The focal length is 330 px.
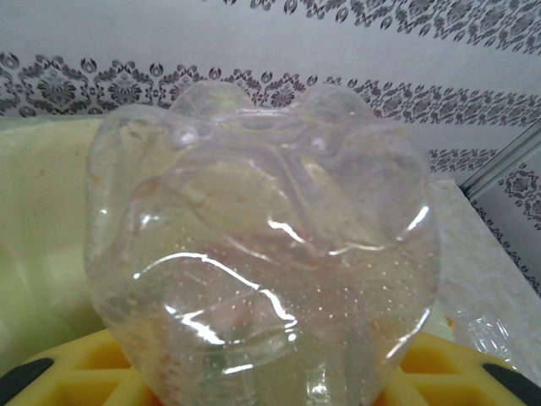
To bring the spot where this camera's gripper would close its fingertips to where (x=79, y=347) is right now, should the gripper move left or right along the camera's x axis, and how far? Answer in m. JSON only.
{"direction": "left", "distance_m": 0.039}

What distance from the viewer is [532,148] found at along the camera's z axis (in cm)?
66.9

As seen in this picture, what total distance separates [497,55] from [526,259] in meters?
0.475

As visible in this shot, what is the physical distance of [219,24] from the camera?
30.7 cm

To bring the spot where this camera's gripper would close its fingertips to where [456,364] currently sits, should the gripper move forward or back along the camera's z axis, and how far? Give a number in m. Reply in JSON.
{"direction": "back", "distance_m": 0.030}

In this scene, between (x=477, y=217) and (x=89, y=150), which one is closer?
(x=89, y=150)

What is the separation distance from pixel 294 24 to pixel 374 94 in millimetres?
170

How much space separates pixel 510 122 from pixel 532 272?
32.7 centimetres

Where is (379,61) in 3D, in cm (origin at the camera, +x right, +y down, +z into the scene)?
(14.1, -17.7, 40.5)

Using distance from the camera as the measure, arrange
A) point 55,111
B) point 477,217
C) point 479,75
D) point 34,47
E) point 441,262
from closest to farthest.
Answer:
point 34,47 → point 55,111 → point 479,75 → point 441,262 → point 477,217

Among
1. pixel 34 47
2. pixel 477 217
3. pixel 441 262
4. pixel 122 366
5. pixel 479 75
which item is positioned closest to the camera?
pixel 122 366

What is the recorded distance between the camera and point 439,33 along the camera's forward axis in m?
0.396

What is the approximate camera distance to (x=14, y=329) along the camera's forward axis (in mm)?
250

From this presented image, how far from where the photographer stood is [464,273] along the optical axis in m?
0.606

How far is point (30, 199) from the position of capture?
19.2cm

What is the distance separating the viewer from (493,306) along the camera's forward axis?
0.579 meters

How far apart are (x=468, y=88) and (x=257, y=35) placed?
0.361 metres

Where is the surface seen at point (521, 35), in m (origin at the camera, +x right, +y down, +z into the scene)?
(0.342, -0.228, 0.439)

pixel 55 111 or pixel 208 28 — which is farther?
pixel 55 111

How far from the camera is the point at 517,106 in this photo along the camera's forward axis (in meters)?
0.582

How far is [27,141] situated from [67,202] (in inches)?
2.10

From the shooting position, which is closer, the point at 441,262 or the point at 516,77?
the point at 516,77

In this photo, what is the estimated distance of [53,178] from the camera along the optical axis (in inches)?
7.54

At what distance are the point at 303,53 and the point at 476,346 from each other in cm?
45.1

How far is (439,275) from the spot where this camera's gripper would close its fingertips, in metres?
0.589

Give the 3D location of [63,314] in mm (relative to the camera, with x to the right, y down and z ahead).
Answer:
(-178, 96, 292)

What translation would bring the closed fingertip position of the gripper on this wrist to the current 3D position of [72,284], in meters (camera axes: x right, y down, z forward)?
(-0.161, 0.031, 0.180)
